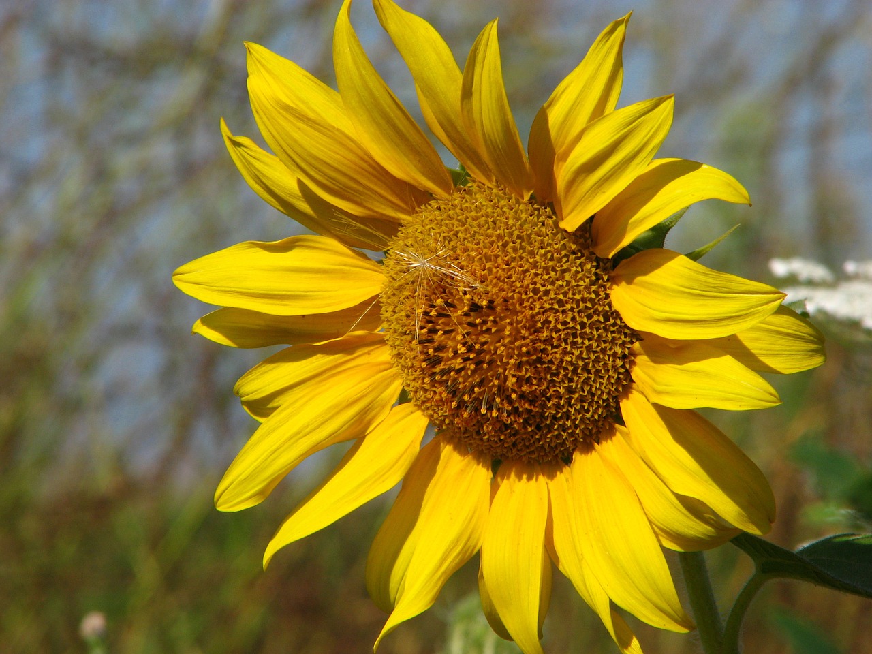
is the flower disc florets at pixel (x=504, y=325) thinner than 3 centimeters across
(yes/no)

No.

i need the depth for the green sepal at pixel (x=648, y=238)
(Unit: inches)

About 7.7 inches.

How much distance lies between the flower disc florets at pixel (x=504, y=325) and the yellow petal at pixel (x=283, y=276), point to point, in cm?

About 4.4 centimeters.

